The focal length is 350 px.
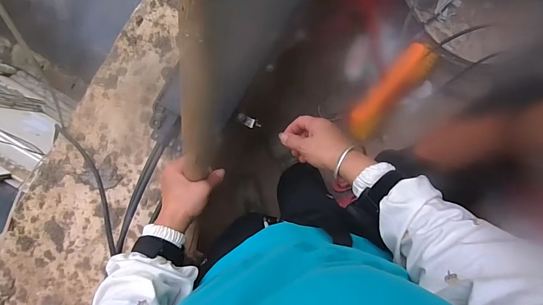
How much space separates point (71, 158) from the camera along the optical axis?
66.6cm

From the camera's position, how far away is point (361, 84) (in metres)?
1.119

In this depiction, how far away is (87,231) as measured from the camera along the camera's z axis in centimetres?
67.0

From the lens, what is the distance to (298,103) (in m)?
1.114

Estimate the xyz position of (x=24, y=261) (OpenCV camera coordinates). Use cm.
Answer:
(-47.6, 21.1, 67.0)

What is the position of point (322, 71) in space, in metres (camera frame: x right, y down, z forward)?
(0.164, -0.259, 1.106)

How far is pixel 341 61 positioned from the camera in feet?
3.617

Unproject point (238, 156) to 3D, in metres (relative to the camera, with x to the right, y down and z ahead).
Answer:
(-0.099, 0.013, 1.038)

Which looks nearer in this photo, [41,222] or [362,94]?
[41,222]

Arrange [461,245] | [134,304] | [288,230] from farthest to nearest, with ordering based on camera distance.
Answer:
[288,230], [134,304], [461,245]

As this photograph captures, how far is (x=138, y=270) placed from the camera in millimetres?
377

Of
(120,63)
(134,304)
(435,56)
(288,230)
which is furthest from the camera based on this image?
(435,56)

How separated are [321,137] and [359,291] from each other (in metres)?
0.251

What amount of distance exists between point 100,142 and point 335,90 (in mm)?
727

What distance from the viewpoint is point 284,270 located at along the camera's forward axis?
0.267 metres

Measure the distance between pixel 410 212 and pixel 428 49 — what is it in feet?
2.805

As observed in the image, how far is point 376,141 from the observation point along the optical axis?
3.805ft

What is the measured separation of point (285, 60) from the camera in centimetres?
109.3

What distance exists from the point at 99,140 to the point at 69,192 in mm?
115

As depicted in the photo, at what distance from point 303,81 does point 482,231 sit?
2.771 ft

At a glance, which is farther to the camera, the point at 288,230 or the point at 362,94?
the point at 362,94

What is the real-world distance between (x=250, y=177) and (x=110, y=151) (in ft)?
1.570

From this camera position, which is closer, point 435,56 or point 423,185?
point 423,185
